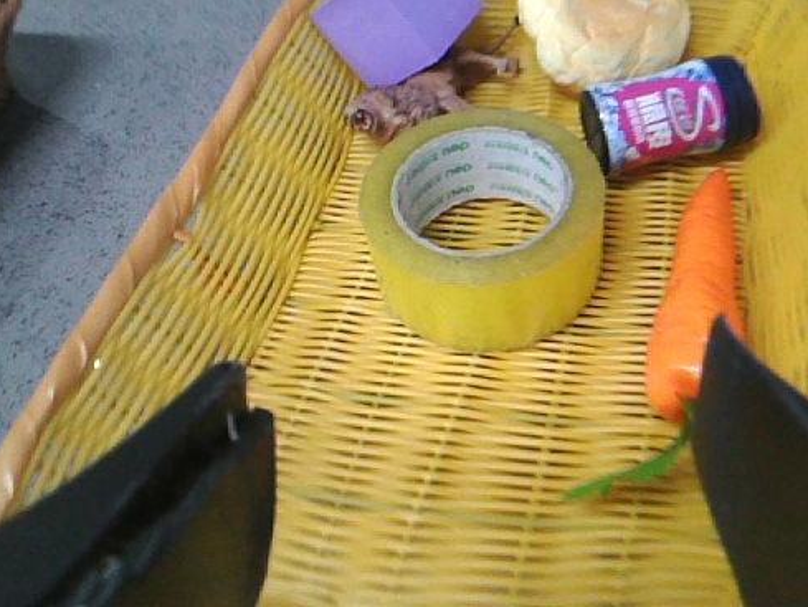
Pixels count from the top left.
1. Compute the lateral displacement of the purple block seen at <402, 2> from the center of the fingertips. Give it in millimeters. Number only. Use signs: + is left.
37
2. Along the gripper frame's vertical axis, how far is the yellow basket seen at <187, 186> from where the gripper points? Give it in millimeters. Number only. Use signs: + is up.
-60
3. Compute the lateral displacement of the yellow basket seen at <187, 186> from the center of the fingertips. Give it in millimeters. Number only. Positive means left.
132
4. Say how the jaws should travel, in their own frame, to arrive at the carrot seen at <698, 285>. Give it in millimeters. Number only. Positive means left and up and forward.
[-93, -83, 204]
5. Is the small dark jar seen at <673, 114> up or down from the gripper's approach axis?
down
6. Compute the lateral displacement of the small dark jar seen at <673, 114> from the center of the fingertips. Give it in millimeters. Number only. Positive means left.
-98
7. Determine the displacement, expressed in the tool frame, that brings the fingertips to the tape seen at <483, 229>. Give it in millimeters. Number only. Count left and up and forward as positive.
[-6, -94, 287]
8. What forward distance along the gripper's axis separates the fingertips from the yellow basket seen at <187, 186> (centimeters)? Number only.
25.6
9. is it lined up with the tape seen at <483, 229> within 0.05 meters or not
No
